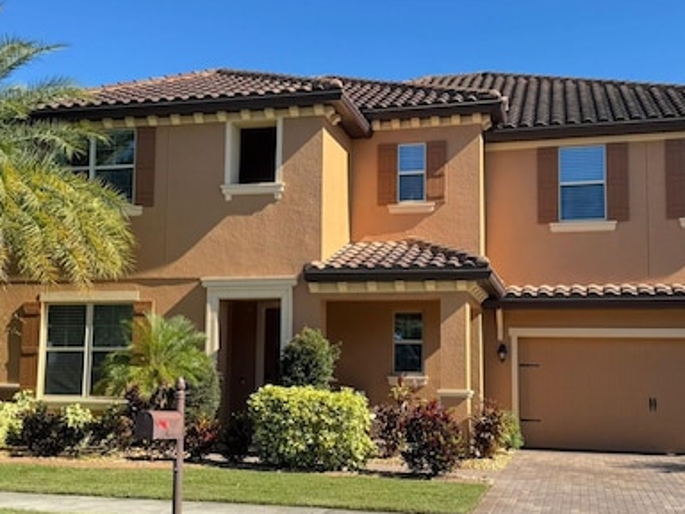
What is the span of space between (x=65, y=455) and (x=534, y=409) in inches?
364

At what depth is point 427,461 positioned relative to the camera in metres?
13.7

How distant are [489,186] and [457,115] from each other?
202 centimetres

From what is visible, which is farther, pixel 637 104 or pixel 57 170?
pixel 637 104

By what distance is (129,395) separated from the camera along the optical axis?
15753 mm

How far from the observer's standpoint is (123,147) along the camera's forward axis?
1834 centimetres

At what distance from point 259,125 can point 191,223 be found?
2245mm

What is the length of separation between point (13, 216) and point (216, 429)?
495cm

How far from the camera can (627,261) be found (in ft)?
61.5

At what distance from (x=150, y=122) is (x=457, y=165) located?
6020 millimetres

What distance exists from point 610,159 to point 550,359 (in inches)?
166

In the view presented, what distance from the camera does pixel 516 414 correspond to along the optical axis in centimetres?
1897

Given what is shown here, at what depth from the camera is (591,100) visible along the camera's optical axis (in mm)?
20638

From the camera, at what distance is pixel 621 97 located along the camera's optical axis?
808 inches

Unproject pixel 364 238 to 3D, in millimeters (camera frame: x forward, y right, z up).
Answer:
(18935, 450, 378)

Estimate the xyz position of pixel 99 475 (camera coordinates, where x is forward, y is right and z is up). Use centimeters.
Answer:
(1349, -356, -319)

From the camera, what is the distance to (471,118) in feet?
60.2

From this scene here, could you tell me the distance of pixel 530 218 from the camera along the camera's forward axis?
63.6ft

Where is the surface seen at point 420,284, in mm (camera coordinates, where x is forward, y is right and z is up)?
(16130, 1337, -478)

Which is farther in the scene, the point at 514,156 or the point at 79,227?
the point at 514,156

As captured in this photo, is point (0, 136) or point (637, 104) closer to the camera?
point (0, 136)
